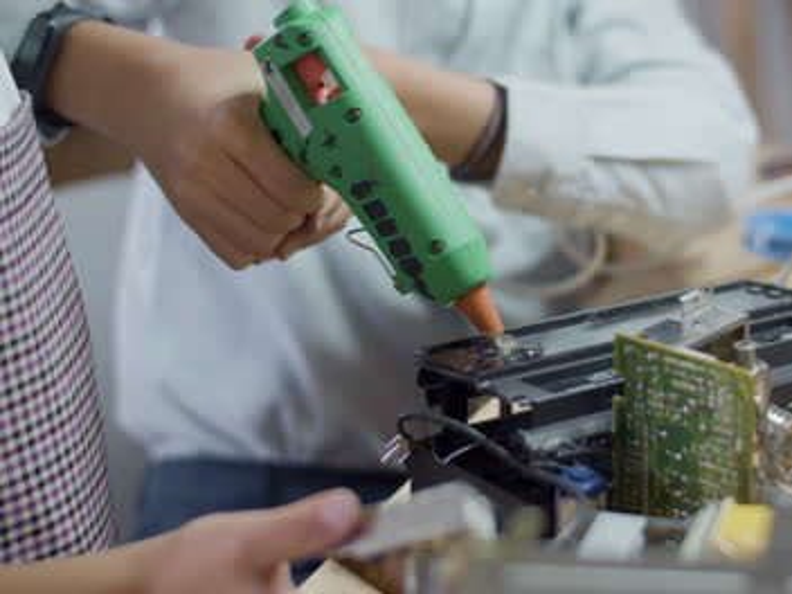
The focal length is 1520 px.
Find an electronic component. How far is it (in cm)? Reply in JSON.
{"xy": [588, 381], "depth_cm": 80.8}
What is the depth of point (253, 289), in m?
1.255
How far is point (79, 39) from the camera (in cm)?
100.0
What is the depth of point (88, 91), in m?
0.997
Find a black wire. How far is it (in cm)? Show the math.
Position in the image: (489, 448)
Endpoints: (403, 415), (590, 502)
Apparent size = √((590 − 403)² + (502 − 415)²) = 206 px
Physical size ≈ 10.7 cm
Distance = focal length × physical size / apparent size = 1520 × 10.7 / 206 = 79.0 cm
